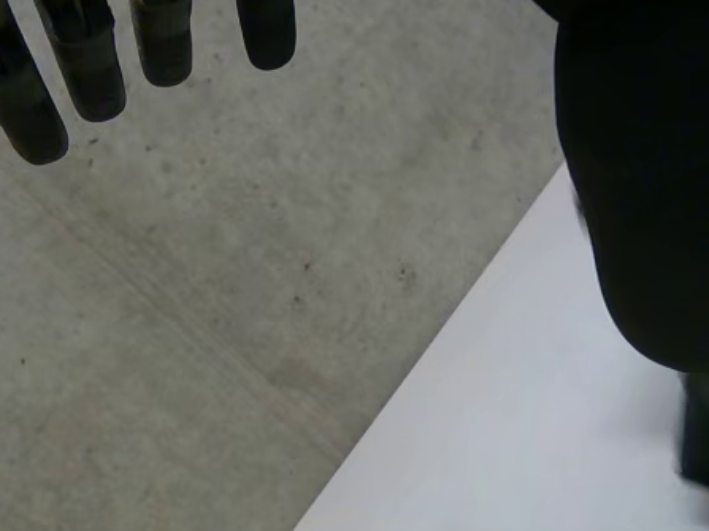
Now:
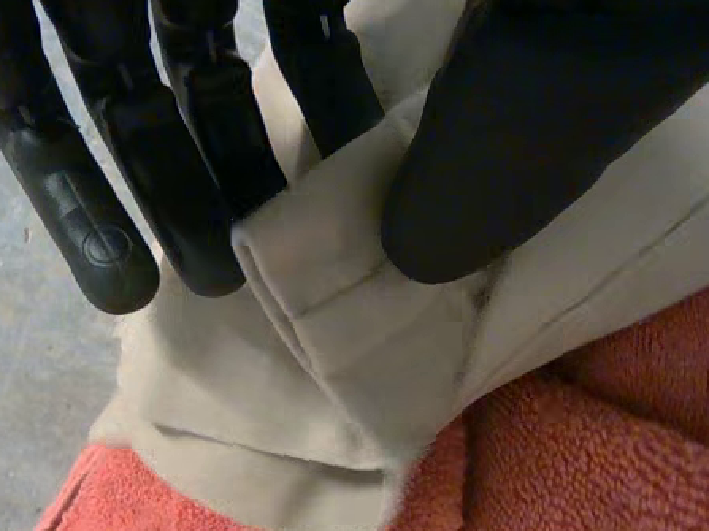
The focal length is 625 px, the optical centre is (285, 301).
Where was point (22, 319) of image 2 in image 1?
out of view
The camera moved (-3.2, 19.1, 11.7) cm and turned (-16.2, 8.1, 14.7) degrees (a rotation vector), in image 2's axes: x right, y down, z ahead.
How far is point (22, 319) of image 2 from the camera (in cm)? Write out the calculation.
Match in image 1: out of view, so can't triangulate
Depth by eye ≈ 49.2 cm
